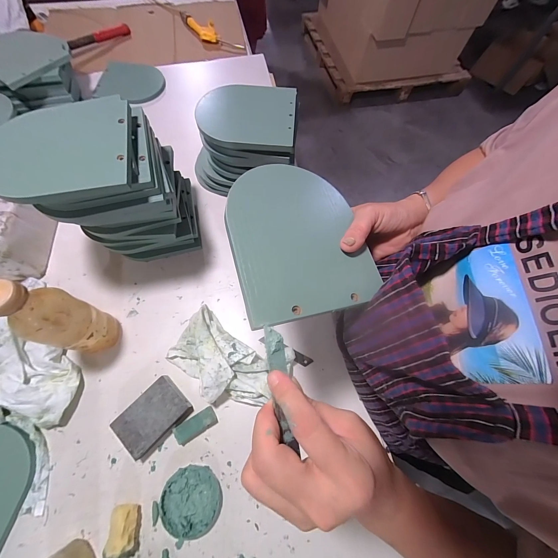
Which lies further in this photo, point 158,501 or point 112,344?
point 112,344

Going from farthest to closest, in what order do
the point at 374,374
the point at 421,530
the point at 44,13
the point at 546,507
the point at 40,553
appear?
the point at 44,13 → the point at 40,553 → the point at 374,374 → the point at 421,530 → the point at 546,507

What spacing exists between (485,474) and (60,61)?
1.000m

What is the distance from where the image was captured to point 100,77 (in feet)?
2.415

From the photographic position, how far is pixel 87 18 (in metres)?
0.932

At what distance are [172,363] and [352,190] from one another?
1.773 metres

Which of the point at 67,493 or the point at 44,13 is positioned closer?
the point at 67,493

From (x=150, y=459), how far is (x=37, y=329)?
25.3cm

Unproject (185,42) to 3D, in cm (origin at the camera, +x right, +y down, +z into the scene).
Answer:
(-32.3, -81.6, 88.4)

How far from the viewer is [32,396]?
394 mm

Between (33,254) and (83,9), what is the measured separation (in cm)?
104.1

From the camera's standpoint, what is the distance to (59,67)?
1.933 feet

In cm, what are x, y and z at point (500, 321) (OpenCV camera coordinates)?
(16.8, 3.2, 19.5)

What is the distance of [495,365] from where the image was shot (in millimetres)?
191

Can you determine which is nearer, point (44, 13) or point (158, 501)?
point (158, 501)

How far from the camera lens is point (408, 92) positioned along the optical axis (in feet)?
7.363

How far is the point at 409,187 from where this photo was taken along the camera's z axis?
1880 millimetres

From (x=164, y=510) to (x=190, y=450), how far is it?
0.076 metres

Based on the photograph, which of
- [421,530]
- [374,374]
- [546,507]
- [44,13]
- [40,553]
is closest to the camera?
[546,507]

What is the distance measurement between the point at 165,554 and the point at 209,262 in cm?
44.8

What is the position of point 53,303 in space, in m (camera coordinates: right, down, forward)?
(-0.289, 0.031, 0.329)

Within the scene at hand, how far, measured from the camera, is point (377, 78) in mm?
2099

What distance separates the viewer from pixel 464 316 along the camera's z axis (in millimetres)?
216
